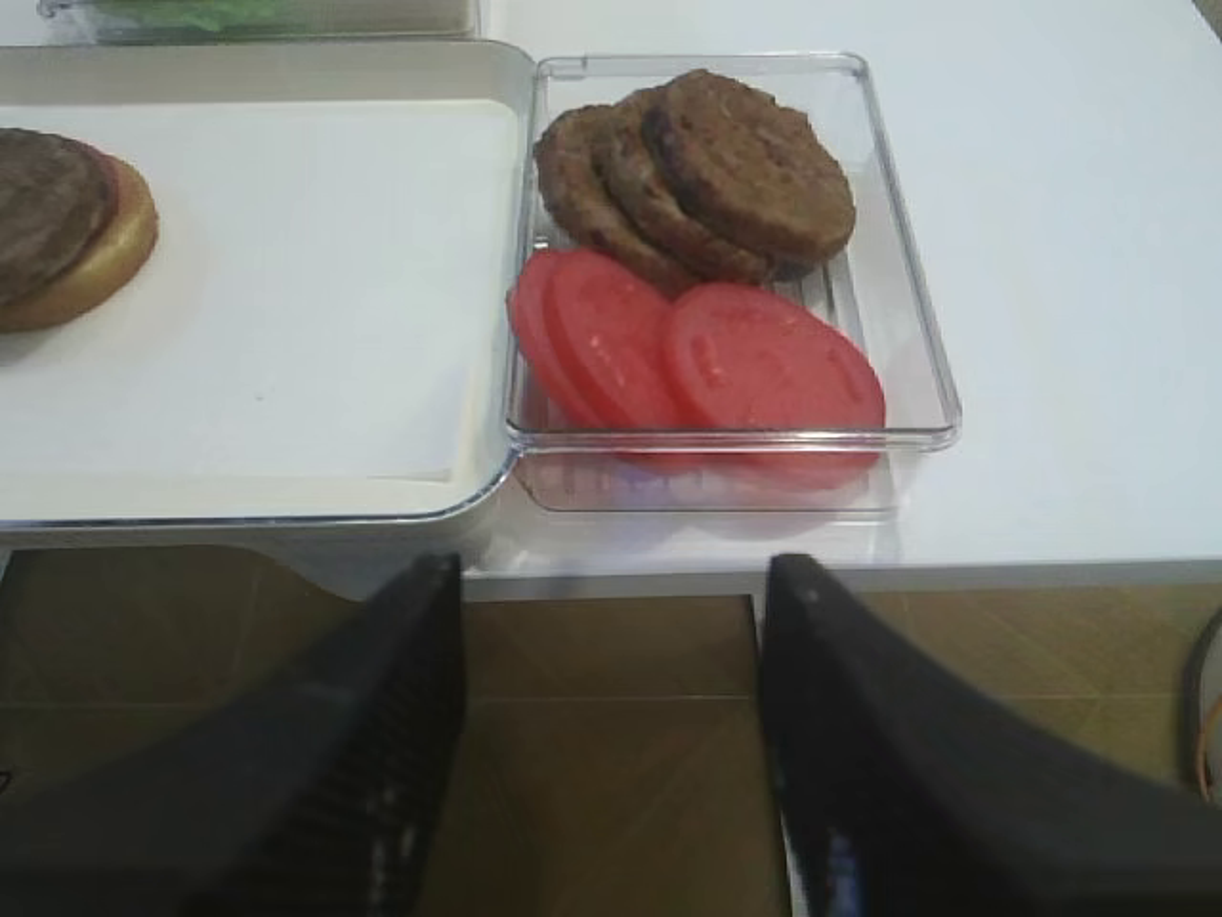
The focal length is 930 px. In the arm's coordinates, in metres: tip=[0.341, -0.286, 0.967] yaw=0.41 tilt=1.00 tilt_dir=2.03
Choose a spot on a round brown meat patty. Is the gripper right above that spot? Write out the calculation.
Round brown meat patty: pixel (745, 163)
Going straight down, the gripper lands at: (651, 860)
Offset right in the picture ≈ 0.041 m
Offset up in the picture ≈ 0.227 m
Picture right, in the arm's axes = (cos(yaw), sin(yaw)) = (cos(0.41), sin(0.41)) = (0.917, 0.399)
Picture up, in the arm's axes = (-sin(yaw), cos(yaw)) = (-0.399, 0.917)
Move = offset right × picture right + offset up × picture up = 0.041 × (0.917, 0.399) + 0.227 × (-0.399, 0.917) = (-0.053, 0.225) m
Target = tip + move = (0.341, -0.286) + (-0.053, 0.225) = (0.288, -0.061) m
Length of the move = √((-0.053)² + 0.225²) = 0.231 m
Lined up (within 0.02 m)? 0.231 ≥ 0.02, so no
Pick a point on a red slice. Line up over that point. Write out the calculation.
Red slice: pixel (527, 297)
Going straight down, the gripper lands at: (651, 860)
Offset right in the picture ≈ -0.032 m
Offset up in the picture ≈ 0.147 m
Picture right, in the arm's axes = (cos(yaw), sin(yaw)) = (cos(0.41), sin(0.41)) = (0.917, 0.399)
Picture up, in the arm's axes = (-sin(yaw), cos(yaw)) = (-0.399, 0.917)
Move = offset right × picture right + offset up × picture up = -0.032 × (0.917, 0.399) + 0.147 × (-0.399, 0.917) = (-0.088, 0.122) m
Target = tip + move = (0.341, -0.286) + (-0.088, 0.122) = (0.253, -0.164) m
Length of the move = √((-0.088)² + 0.122²) = 0.150 m
Already lined up (within 0.02 m)? 0.150 ≥ 0.02, so no
